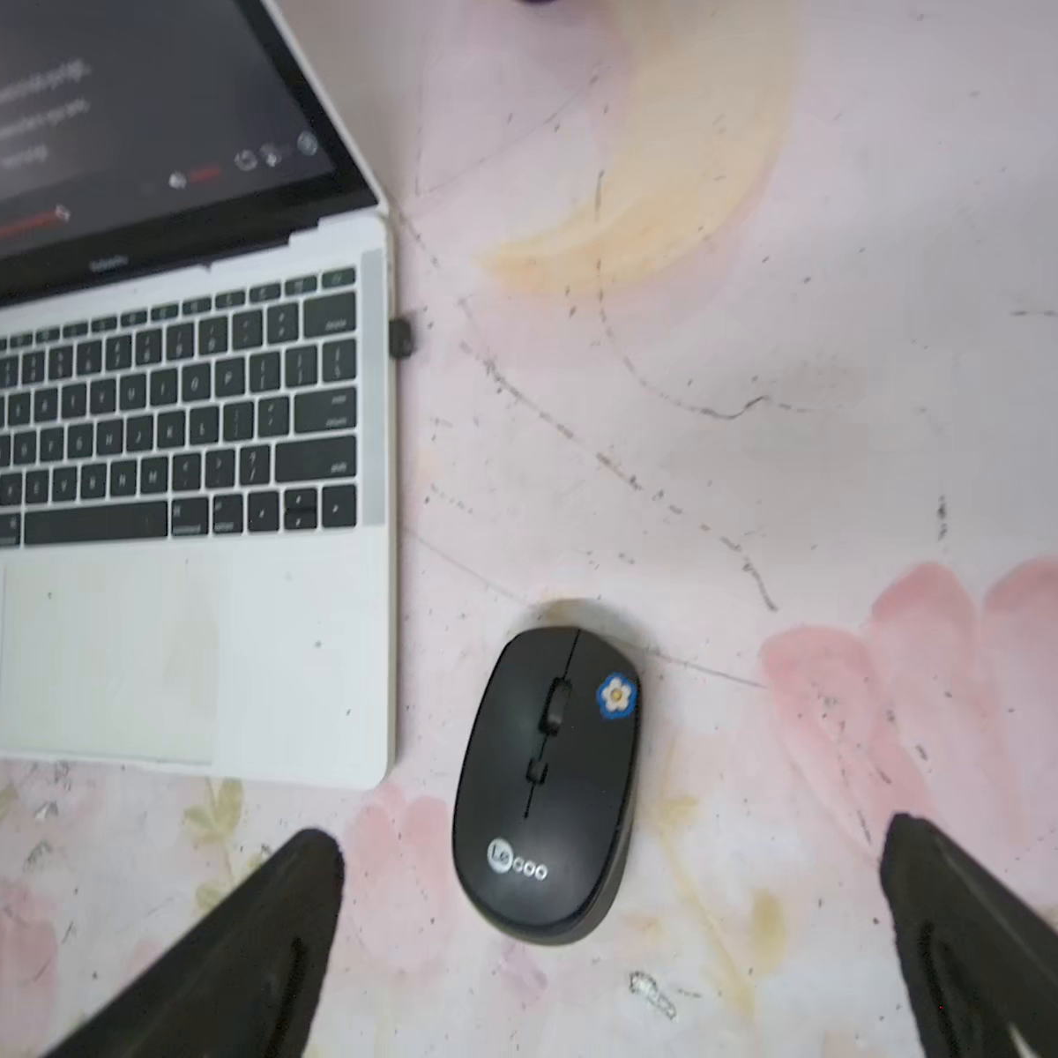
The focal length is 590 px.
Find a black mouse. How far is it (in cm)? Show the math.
Position in the image: (547, 784)
Endpoints: (460, 775), (633, 794)
Apparent size = √((633 - 460)² + (794 - 775)²) = 174 px
True size ≈ 6.0 cm
Distance = focal length · true size / apparent size = 590 · 6.0 / 174 = 20.3 cm
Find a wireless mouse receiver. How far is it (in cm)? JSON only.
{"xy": [400, 335], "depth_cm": 23.5}
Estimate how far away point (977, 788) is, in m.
0.180
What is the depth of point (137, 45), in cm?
20.1
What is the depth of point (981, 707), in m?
0.181
